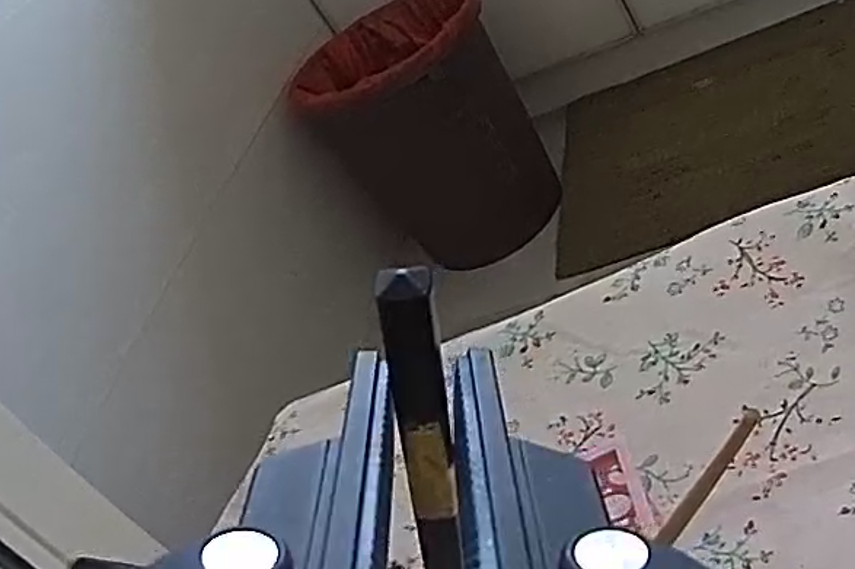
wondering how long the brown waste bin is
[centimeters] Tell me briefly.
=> My estimate is 36.8 centimetres.
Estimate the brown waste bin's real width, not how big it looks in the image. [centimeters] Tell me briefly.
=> 22.3 centimetres, roughly.
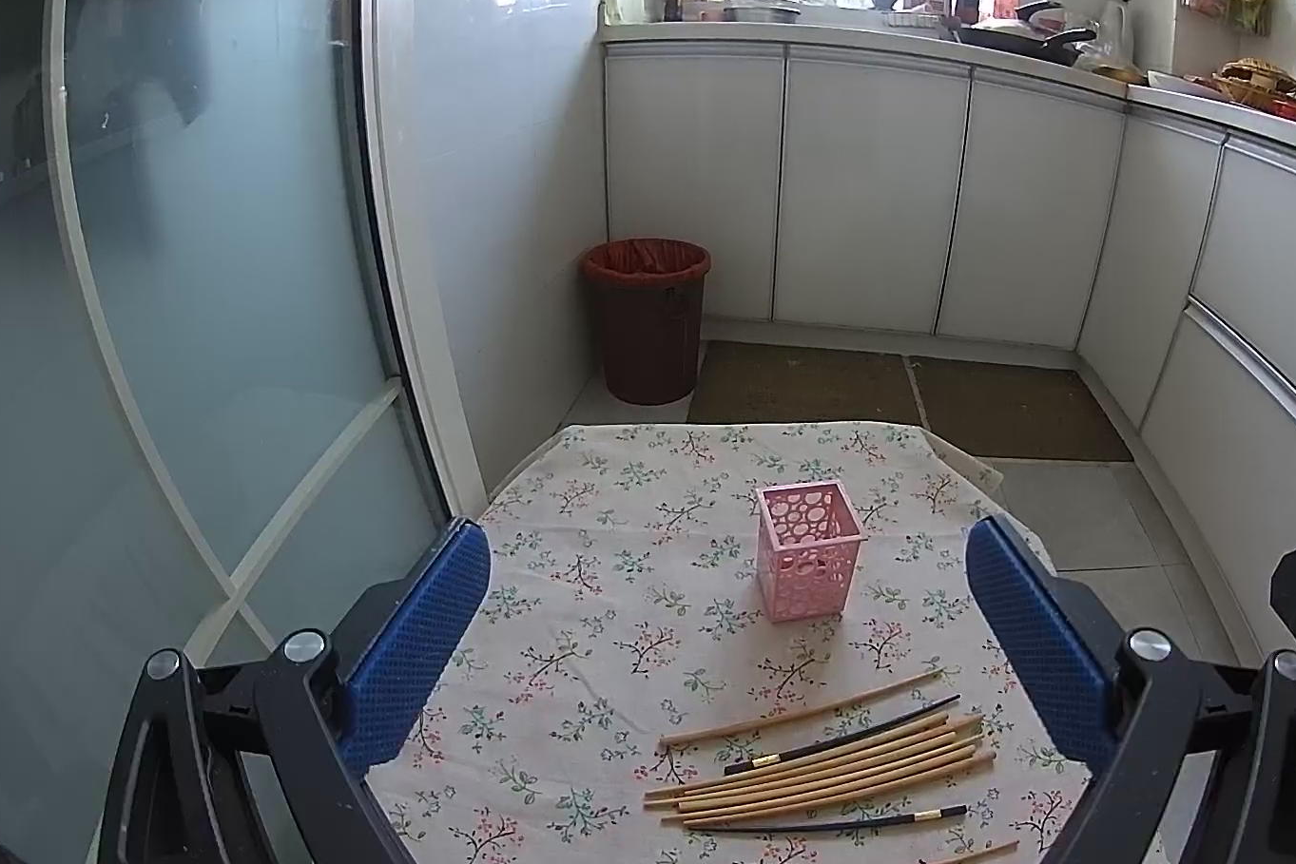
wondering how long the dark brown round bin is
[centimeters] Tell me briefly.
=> My estimate is 37.0 centimetres.
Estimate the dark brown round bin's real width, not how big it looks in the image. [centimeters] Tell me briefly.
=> 22.4 centimetres, roughly.
